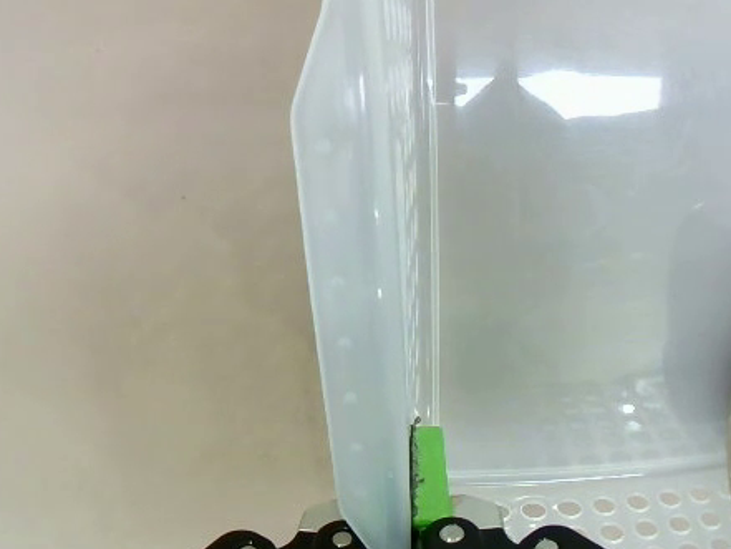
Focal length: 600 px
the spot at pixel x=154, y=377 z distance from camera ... 20.4 cm
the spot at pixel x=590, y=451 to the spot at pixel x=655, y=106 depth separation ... 4.5 cm
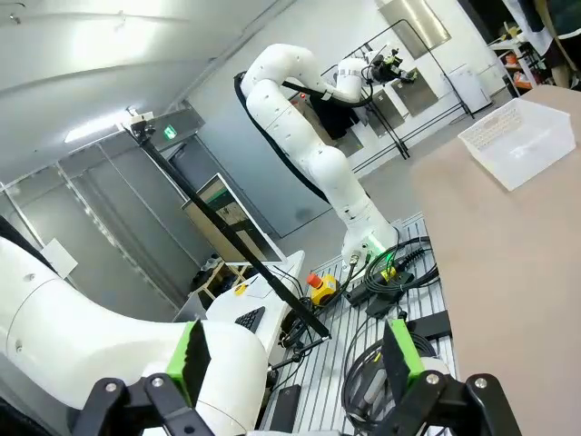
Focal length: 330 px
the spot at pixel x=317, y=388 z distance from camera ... 52.8 cm
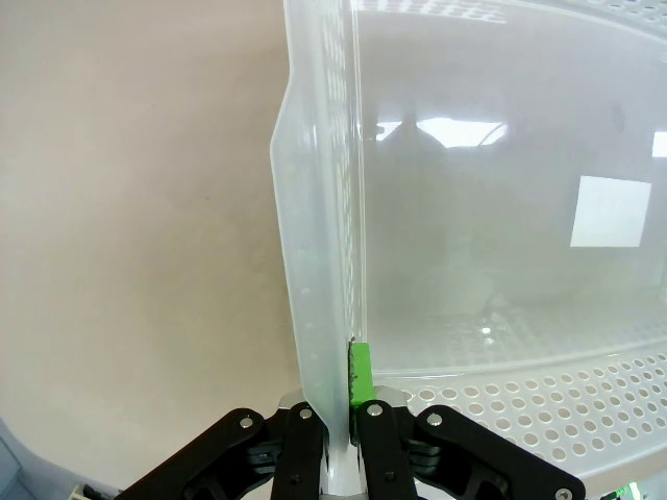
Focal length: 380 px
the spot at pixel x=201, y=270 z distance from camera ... 18.9 cm
